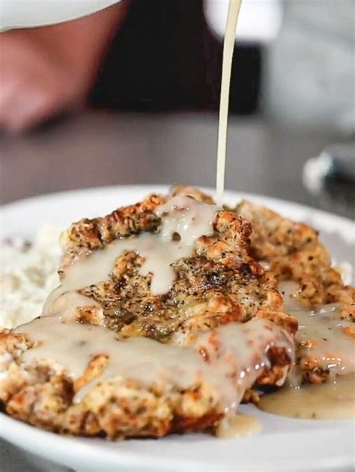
Please report the distance between the lens and the breaded steak cutlet at <195, 280>. 55.8 centimetres.
